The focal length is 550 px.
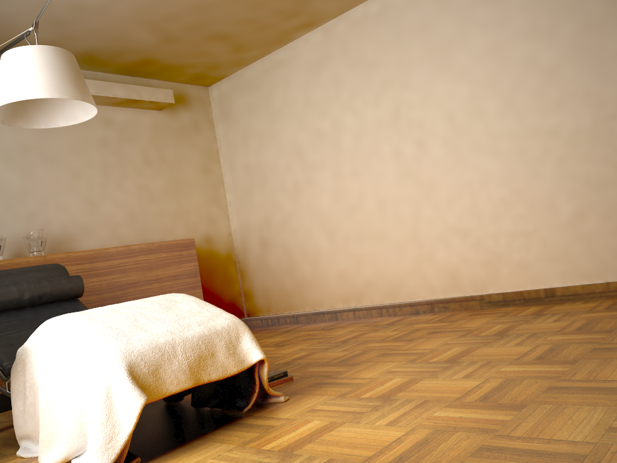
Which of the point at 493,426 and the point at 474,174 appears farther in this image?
the point at 474,174

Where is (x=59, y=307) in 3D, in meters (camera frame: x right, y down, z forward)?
(-1.37, 0.41, 3.10)

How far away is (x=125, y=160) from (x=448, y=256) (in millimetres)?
2847

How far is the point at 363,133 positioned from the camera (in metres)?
4.41

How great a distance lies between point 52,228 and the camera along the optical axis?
429cm

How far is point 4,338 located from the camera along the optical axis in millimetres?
2730

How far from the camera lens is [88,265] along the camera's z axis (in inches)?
158

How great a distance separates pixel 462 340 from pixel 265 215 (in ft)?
8.91

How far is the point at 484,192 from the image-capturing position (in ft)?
12.4

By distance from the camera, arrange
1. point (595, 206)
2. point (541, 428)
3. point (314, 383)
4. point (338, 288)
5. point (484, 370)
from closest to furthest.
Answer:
point (541, 428) → point (484, 370) → point (314, 383) → point (595, 206) → point (338, 288)

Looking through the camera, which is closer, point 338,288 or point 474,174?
point 474,174

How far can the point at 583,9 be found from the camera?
3.25 metres

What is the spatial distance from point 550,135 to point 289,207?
2.35 m

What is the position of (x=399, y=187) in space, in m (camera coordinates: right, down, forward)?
(0.70, -0.34, 4.23)

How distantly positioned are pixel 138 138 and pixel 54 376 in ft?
10.7

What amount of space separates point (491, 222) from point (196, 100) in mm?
3200

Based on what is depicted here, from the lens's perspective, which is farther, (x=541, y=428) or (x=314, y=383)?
(x=314, y=383)

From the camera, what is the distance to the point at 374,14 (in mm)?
4237

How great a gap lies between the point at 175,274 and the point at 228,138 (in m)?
1.64

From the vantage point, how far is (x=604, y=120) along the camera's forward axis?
3.24 meters

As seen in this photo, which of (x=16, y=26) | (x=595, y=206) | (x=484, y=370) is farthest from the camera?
(x=16, y=26)

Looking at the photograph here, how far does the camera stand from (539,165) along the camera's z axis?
3523 millimetres

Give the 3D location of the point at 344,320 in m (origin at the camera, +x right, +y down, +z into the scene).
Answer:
(0.30, 0.73, 4.64)
